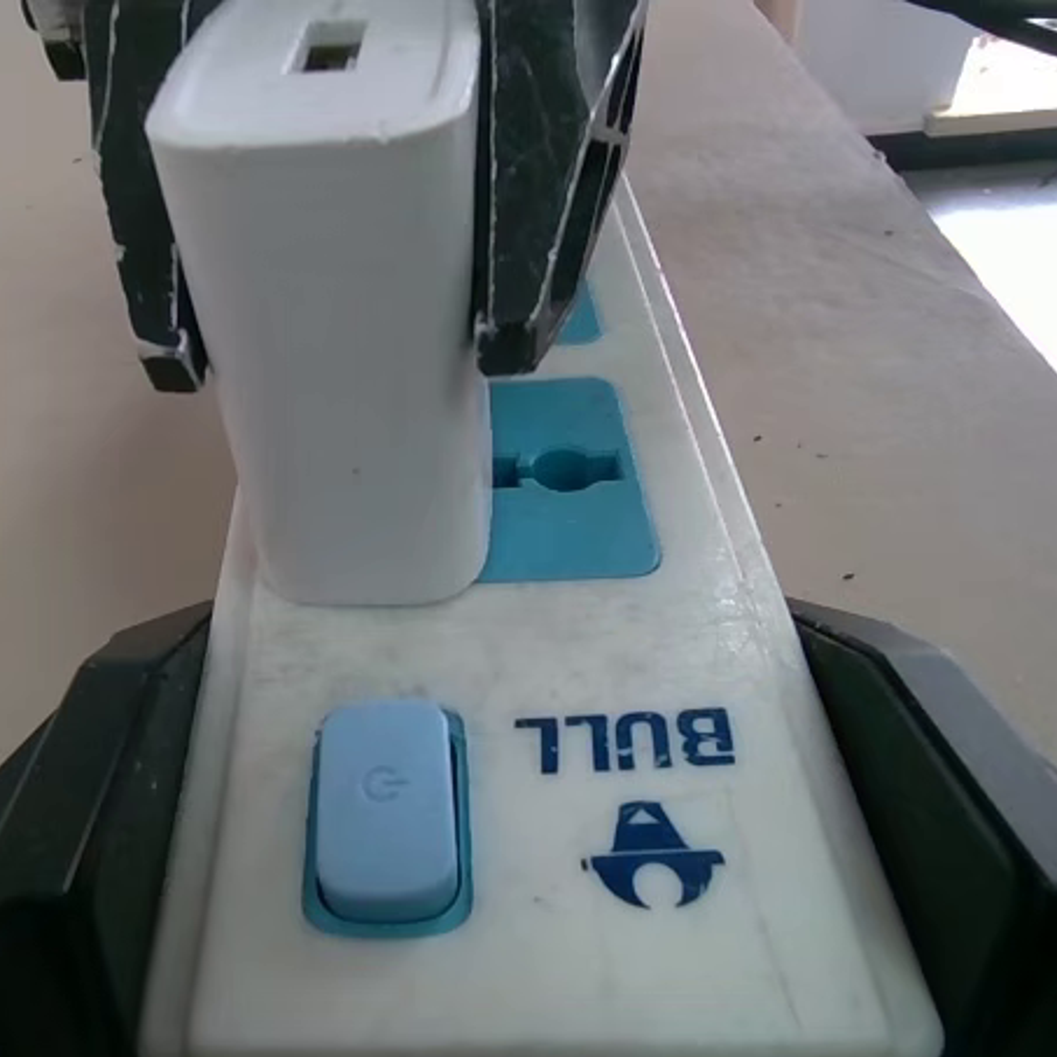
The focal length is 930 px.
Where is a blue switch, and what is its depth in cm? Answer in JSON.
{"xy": [388, 817], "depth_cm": 7.4}
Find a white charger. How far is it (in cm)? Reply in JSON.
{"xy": [341, 351], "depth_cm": 6.9}
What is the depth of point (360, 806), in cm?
7.5
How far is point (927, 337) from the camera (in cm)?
16.7
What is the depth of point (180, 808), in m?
0.079
